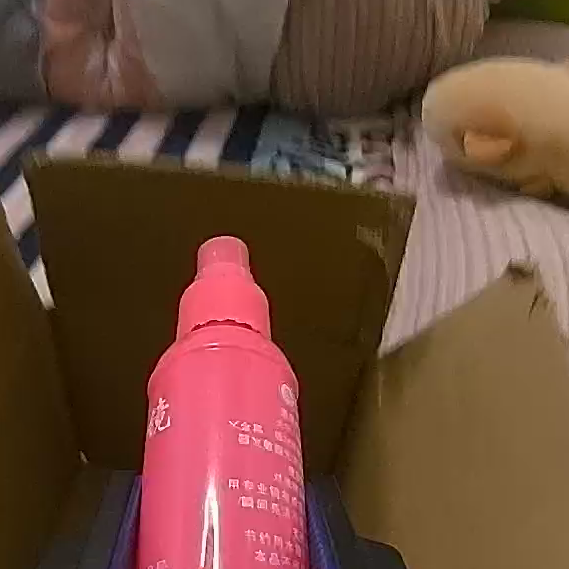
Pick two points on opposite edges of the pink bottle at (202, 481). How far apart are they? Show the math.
Actual span ≈ 2.8 cm
Edge pixels: (142, 481), (302, 481)
Span in pixels = 302 - 142 = 160 px
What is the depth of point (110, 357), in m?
0.26
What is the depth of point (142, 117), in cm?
63.5
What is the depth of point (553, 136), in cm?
36.4
